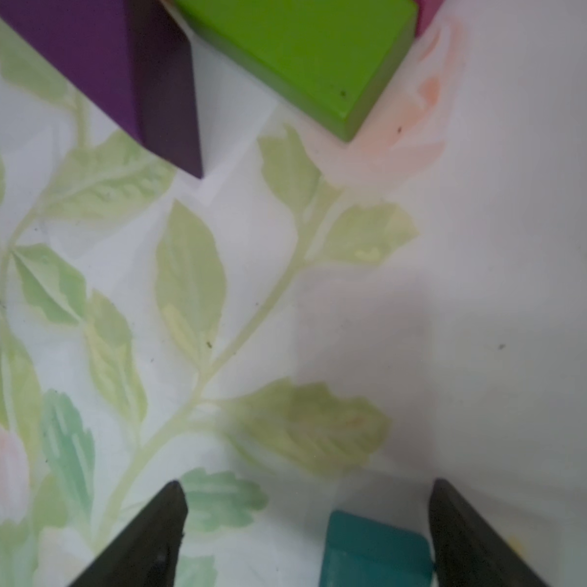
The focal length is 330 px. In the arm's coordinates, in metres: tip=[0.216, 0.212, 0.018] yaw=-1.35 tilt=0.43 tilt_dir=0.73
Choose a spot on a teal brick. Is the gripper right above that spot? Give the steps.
Teal brick: pixel (375, 550)
Where the gripper would land: (314, 475)
Offset right in the picture: about 0.020 m
Offset up in the picture: about -0.011 m
Picture right, in the arm's axes = (cos(yaw), sin(yaw)) = (cos(-1.35), sin(-1.35)) = (0.219, -0.976)
Picture up, in the arm's axes = (-sin(yaw), cos(yaw)) = (0.976, 0.219)
Move = offset right * picture right + offset up * picture up = 0.020 * (0.219, -0.976) + (-0.011) * (0.976, 0.219) = (-0.006, -0.022) m
Target = tip + move = (0.216, 0.212) + (-0.006, -0.022) = (0.210, 0.190) m
Length of the move = sqrt((-0.006)^2 + (-0.022)^2) = 0.023 m
Lined up (within 0.02 m)? 0.023 >= 0.02, so no
